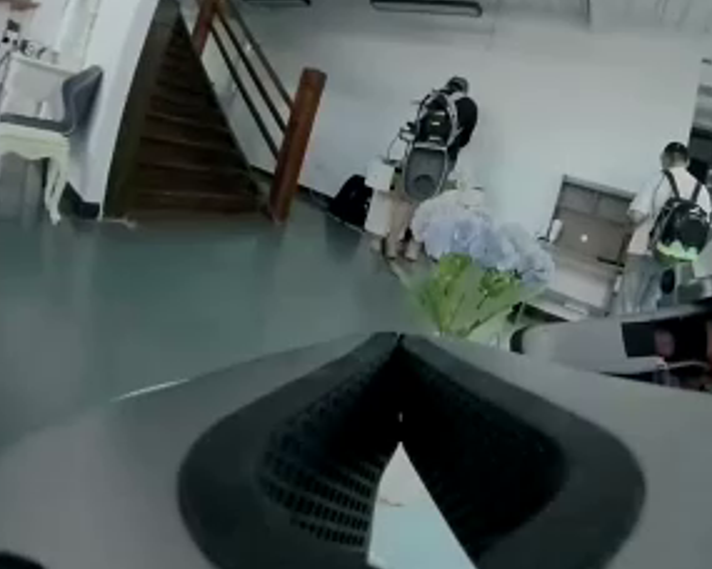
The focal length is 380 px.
Report the depth value at the surface at (58, 193). Roughly is fine. Spell it out. -> One hundred fifty-nine centimetres
distance camera the surface at (66, 143)
Roughly is fine. Spell it out. -> One hundred fifty-two centimetres
Along the viewing direction, how far away is the surface at (375, 280)? Roughly is fine. Spell it out. -> Two hundred forty-five centimetres
If I'm looking through this camera, how far away is the surface at (178, 373)? Roughly is fine. Spell it out. -> One hundred sixteen centimetres
Which lies at the greater depth: the surface at (375, 116) or the surface at (56, 283)? -> The surface at (375, 116)
quick q: the surface at (286, 3) under 900 centimetres from the cam? Reply YES or NO. -> YES
Judging from the image, how far is the surface at (58, 193) from the surface at (178, 373)? Roughly is fine. Spell it out. -> One hundred nineteen centimetres
Distance from the surface at (375, 116) to the surface at (286, 3)? Roughly is fine. Spell it out. -> One hundred eighty-nine centimetres
